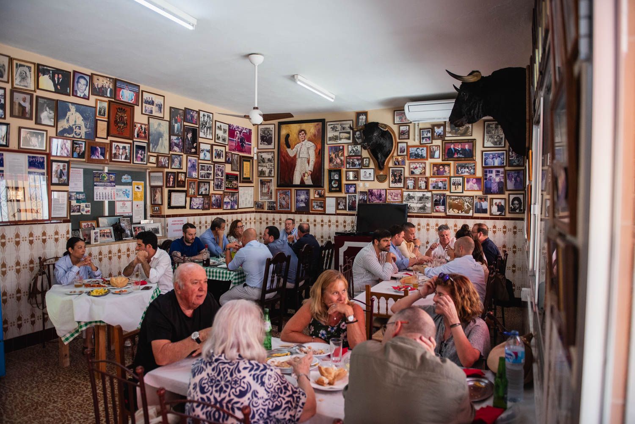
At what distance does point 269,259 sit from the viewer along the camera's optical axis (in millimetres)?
5453

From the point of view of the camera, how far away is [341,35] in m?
4.72

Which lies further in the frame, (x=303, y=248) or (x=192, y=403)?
(x=303, y=248)

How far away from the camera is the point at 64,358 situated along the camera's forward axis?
15.4ft

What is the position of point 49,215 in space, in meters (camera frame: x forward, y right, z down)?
(5.68, -3.55, 0.04)

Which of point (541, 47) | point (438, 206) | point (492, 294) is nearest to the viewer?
point (541, 47)

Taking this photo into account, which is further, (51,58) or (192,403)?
(51,58)

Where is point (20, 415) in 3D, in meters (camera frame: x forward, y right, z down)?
(3.67, -2.54, 1.74)

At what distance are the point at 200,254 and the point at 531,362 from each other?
5199 mm

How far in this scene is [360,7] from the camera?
4039 millimetres

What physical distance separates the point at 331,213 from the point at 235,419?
729cm

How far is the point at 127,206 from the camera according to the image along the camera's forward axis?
6.91 metres

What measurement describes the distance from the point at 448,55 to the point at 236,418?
197 inches

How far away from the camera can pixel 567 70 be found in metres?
1.01

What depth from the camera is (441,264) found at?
5.68 meters

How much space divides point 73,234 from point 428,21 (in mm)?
5390

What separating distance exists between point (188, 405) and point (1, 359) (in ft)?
11.8

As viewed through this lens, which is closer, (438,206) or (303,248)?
(303,248)

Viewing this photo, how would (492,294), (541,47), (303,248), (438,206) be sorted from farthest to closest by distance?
(438,206) > (303,248) > (492,294) > (541,47)

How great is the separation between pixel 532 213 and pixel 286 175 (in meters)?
6.40

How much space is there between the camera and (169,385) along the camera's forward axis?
7.99ft

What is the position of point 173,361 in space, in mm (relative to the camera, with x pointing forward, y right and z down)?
(2664, -893, 926)

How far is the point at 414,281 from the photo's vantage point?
4.91 m
